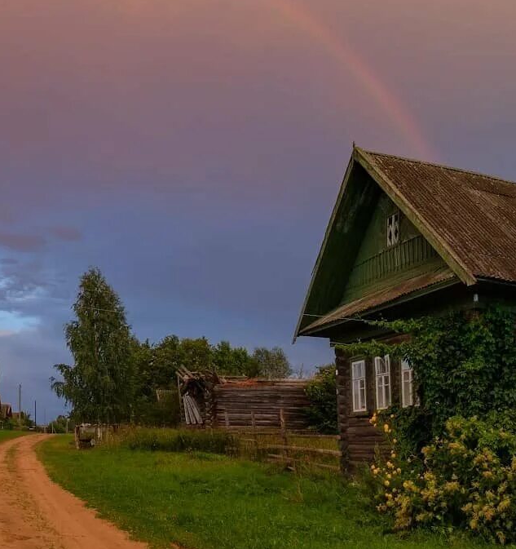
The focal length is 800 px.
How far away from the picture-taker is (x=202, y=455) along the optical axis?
92.2ft

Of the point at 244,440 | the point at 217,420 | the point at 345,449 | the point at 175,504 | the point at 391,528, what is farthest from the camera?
the point at 217,420

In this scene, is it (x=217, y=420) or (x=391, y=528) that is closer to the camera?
(x=391, y=528)

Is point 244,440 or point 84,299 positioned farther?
point 84,299

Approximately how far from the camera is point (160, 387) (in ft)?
229

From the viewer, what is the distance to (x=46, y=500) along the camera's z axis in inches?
709

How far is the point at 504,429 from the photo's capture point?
571 inches

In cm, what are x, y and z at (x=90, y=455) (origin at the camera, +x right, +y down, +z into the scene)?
(-664, 714, 3179)

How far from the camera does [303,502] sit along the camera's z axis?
55.6ft

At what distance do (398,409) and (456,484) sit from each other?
3.14 meters

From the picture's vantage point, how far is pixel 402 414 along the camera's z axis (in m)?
16.4

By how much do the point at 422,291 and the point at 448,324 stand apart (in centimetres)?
88

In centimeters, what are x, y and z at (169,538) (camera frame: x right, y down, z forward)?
(-141, 419, 1297)

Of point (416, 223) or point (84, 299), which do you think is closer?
point (416, 223)

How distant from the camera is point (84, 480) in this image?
72.0 feet

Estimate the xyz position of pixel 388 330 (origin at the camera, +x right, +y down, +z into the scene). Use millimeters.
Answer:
(3077, 1320, 19301)

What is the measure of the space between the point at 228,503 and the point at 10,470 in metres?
12.2

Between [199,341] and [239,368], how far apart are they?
514 cm

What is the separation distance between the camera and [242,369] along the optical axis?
79.1 metres

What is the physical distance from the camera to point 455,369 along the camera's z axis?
15632 mm

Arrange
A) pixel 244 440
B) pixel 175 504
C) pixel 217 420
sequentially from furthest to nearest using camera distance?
pixel 217 420 > pixel 244 440 > pixel 175 504

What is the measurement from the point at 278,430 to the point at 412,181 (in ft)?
73.3

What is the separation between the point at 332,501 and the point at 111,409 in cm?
2982
